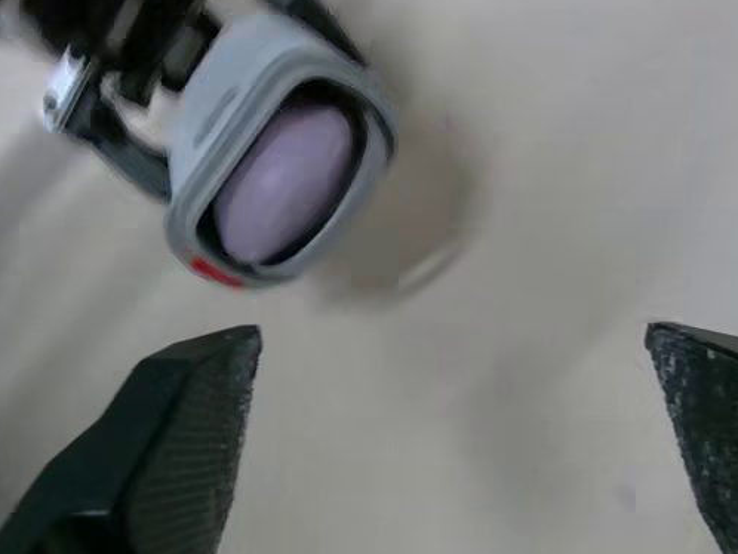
What's the z-distance of the spot at pixel (145,37) from the camera? No need to be exact. about 8in
If I drew a straight line from the lilac soap bar seen at (288,182) to the spot at pixel (492,203), how long would it be? No need to be exact. about 3in
What's the camera depth reading for the case seen at (227,122)? No need to be exact. about 6in
Estimate, in the real 3D scene, the distance from the spot at pixel (384,117) to the spot at pixel (294,114). No need to be exact. about 1in
The lilac soap bar seen at (288,182) — depth? No need to be exact. about 6in
In this picture, how far from the camera is the spot at pixel (209,169)? No need to be exact. about 6in
